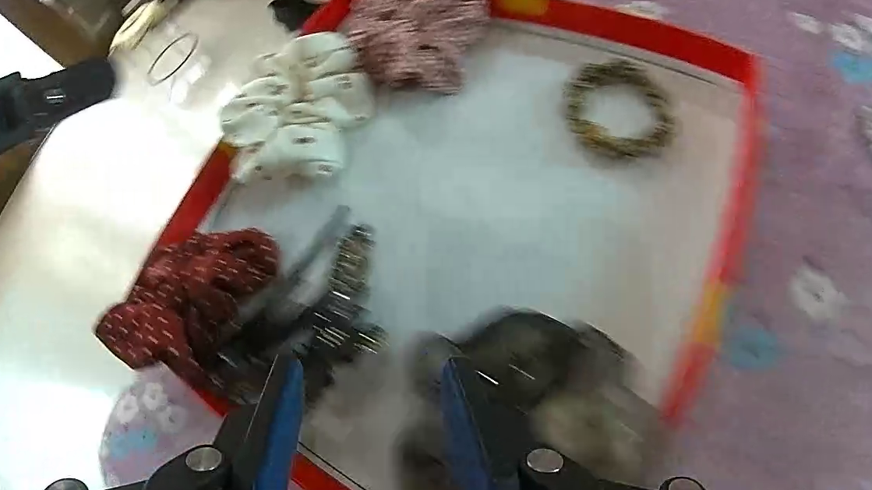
Scanning the photo from right to left, which object comes up first: the blurred grey scrunchie @ [541, 368] or the white scrunchie @ [292, 118]? Answer: the blurred grey scrunchie
When handing tools across in bottom-to-top image order, which of the white scrunchie @ [292, 118] or the blurred grey scrunchie @ [541, 368] passes over first? Answer: the blurred grey scrunchie
If you crop this photo a little at a time from the top edge, which of the dark red dotted scrunchie @ [191, 290] or the white scrunchie @ [292, 118] gets cut off first? Answer: the white scrunchie
If this shot were printed on clear film and looked at from the back, would the white scrunchie @ [292, 118] appear on the right or left of the blurred grey scrunchie @ [541, 368]? Answer: right
